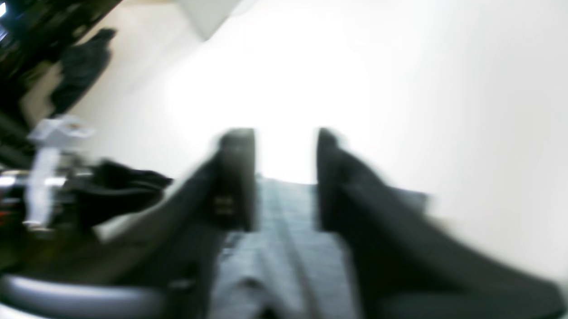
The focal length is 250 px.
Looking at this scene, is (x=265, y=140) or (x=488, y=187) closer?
(x=488, y=187)

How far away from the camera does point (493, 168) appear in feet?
0.817

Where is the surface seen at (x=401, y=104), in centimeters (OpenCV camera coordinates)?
(15.3, -7.1, 32.1)

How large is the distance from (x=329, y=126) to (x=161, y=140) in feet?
0.984

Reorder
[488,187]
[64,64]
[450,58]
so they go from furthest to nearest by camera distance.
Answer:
[64,64]
[450,58]
[488,187]

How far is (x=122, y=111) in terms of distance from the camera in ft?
1.767

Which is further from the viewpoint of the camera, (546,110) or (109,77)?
(109,77)

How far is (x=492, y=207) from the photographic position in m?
0.233

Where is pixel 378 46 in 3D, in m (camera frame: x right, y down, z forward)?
(0.148, -0.178, 0.389)

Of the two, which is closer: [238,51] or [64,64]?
[238,51]

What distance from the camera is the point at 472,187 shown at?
0.247 meters

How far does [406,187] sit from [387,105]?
0.117 metres

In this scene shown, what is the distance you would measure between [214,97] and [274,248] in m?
0.307

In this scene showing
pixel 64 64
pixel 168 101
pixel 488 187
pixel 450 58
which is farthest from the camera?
pixel 64 64

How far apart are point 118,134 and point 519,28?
0.676 m

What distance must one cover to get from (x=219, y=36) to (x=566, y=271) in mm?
646

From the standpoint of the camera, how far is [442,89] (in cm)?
31.3

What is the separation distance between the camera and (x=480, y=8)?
0.359 meters

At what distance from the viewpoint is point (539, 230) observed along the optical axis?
8.40 inches

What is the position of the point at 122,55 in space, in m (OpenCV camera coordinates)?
(-0.451, -0.291, 0.690)

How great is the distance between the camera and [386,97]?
335 millimetres

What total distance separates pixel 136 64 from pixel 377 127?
62.4cm

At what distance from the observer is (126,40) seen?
0.742m
